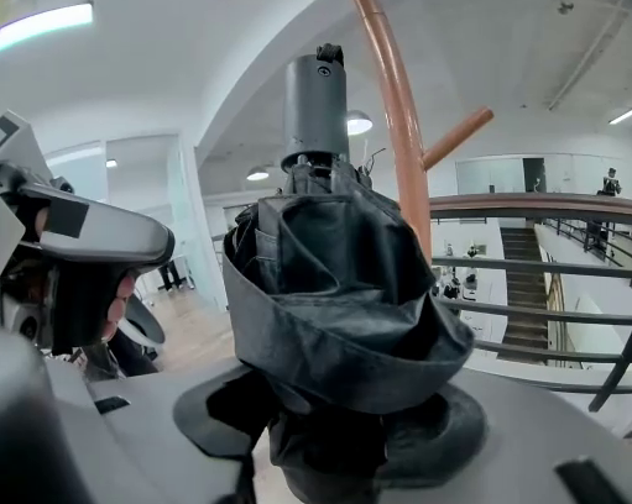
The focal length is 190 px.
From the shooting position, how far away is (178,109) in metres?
1.76

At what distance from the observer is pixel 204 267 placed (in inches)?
92.54

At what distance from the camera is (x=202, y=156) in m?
2.33

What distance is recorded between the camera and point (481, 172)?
392.6cm

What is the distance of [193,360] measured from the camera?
152.5 centimetres

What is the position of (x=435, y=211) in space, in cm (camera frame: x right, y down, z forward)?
(44.8, -15.4, 61.4)

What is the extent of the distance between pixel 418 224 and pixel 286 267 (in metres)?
0.18

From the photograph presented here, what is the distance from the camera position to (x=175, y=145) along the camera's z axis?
2.04 metres

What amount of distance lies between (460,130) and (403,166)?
7.4cm

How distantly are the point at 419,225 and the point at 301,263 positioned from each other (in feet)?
0.57

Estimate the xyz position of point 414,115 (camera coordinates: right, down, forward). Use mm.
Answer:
(111, -159, 171)

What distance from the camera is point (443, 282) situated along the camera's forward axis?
185.93 inches

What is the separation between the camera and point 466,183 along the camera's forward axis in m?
4.29

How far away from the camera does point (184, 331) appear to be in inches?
80.47

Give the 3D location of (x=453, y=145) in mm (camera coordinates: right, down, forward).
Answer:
(144, -116, 154)
